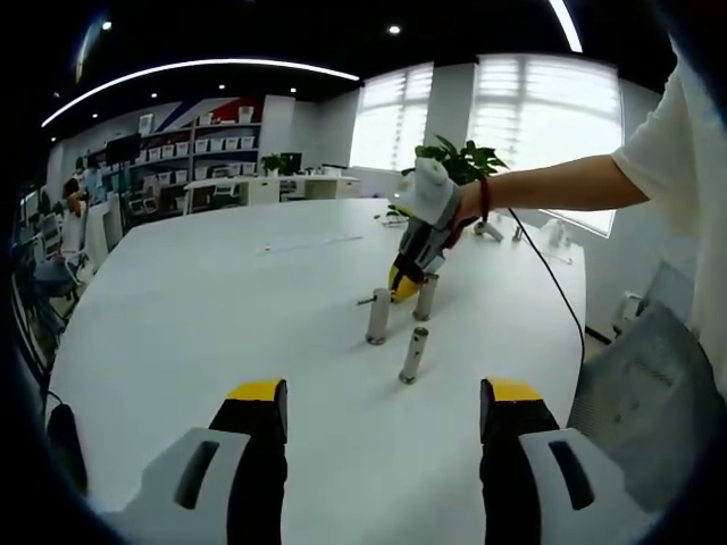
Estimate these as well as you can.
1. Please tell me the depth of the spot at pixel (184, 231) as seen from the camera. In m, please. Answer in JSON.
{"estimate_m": 0.555}
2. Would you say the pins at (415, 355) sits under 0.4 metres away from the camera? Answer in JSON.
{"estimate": true}
